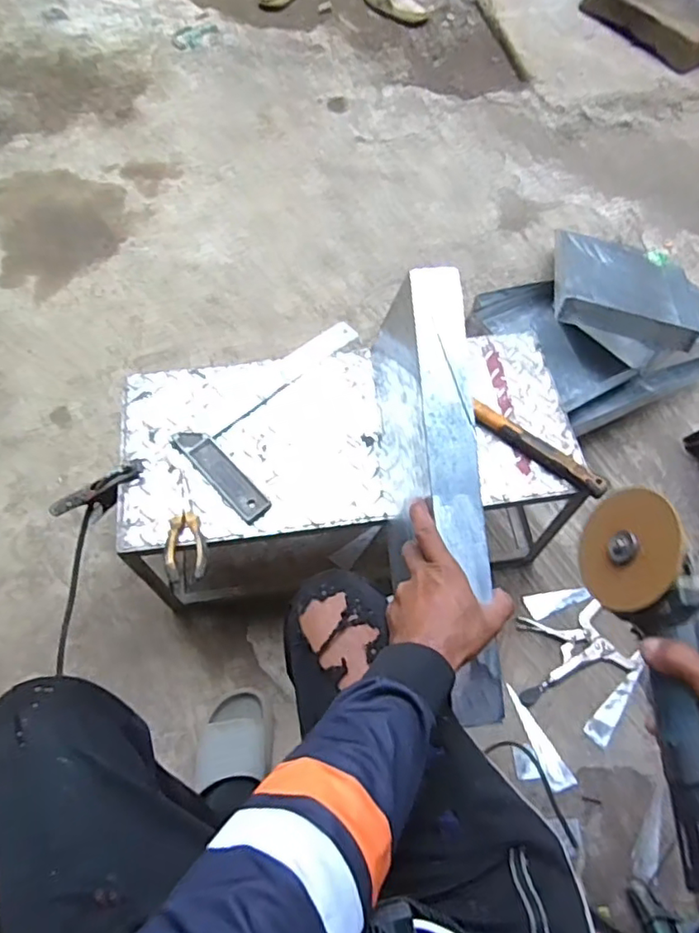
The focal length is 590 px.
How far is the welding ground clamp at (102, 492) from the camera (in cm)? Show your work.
Edges: (53, 517), (144, 467)
True span ~ 15.2 cm
Span in pixels = sqrt((144 - 53)**2 + (517 - 467)**2) = 104 px
Distance from the camera = focal length * true span / span in pixels = 590 * 15.2 / 104 = 86.2 cm
